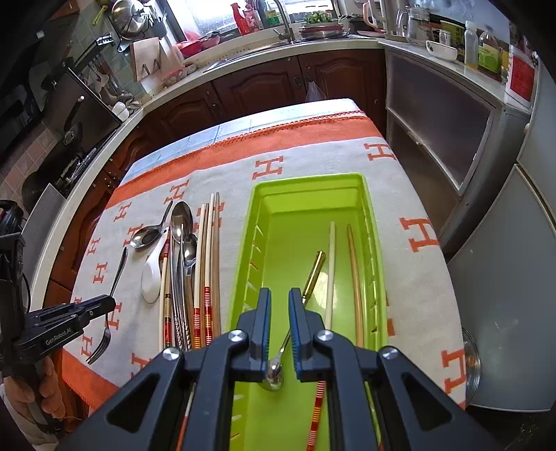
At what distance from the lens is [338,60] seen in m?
0.608

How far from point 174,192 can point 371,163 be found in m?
0.330

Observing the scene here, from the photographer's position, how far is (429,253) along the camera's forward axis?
179mm

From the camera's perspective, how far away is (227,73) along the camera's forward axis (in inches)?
25.10

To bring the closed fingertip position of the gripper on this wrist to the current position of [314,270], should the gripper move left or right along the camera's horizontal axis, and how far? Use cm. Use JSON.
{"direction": "right", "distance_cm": 3.3}

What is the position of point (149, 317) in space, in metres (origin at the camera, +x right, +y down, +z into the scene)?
(-0.166, 0.101, 0.223)

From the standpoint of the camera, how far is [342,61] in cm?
60.9

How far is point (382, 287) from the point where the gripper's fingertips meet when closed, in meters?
0.072

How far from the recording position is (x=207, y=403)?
0.146 ft

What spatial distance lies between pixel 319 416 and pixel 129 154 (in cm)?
94.6

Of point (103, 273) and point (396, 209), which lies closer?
point (396, 209)

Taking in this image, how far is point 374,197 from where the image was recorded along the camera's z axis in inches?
9.17

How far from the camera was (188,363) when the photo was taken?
0.216 ft

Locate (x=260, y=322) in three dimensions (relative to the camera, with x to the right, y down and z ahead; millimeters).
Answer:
(-8, 37, 88)

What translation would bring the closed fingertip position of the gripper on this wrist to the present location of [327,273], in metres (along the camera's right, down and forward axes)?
(0.046, -0.003, 0.071)

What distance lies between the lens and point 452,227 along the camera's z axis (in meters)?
0.517

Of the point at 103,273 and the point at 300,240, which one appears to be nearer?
the point at 300,240

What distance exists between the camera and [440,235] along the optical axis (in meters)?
0.595

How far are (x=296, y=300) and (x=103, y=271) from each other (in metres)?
0.392

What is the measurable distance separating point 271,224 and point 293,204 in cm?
3.4

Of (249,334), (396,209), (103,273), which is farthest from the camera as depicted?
(103,273)

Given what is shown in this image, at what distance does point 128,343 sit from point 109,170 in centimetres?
63.8

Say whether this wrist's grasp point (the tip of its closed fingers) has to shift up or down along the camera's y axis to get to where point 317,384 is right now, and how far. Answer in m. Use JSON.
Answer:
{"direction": "down", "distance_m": 0.086}

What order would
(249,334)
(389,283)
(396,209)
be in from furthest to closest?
1. (396,209)
2. (389,283)
3. (249,334)

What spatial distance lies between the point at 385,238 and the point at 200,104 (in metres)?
0.914

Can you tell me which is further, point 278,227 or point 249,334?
point 278,227

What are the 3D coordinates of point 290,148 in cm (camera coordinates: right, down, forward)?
(1.9, -14.8, 32.4)
